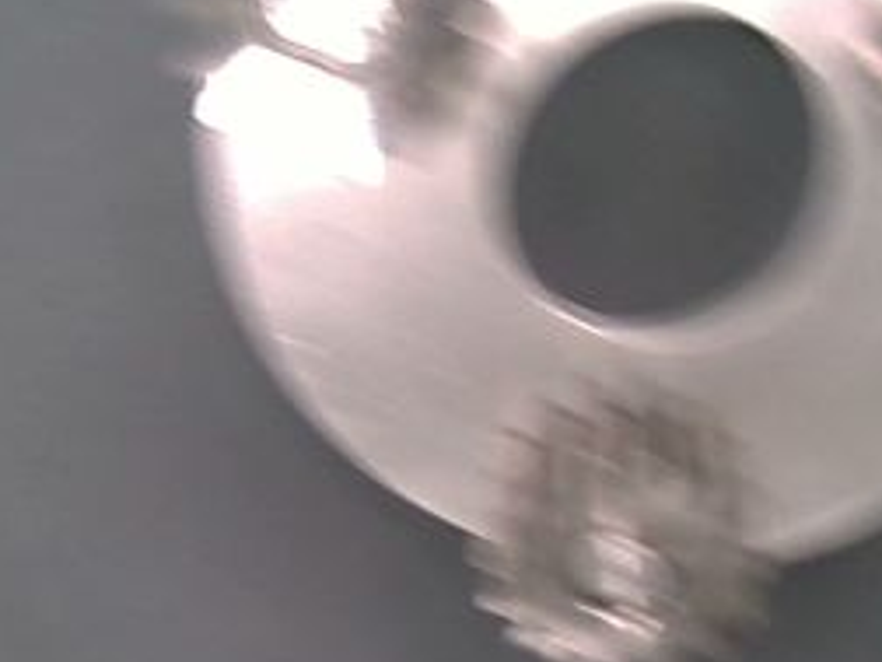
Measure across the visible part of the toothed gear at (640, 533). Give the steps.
Actual size: about 4.4 cm
Opposite edges: (481, 570), (744, 509)
Size in pixels = sqrt((744 - 481)^2 + (570 - 509)^2) = 270 px
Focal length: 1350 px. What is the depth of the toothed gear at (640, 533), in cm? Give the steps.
Depth = focal length * actual size / size in pixels = 1350 * 4.4 / 270 = 22.0 cm
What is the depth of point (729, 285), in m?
0.211
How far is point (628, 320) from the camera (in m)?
0.213
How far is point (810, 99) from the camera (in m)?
0.193
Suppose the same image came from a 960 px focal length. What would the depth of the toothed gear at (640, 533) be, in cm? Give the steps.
Depth = focal length * actual size / size in pixels = 960 * 4.4 / 270 = 15.6 cm
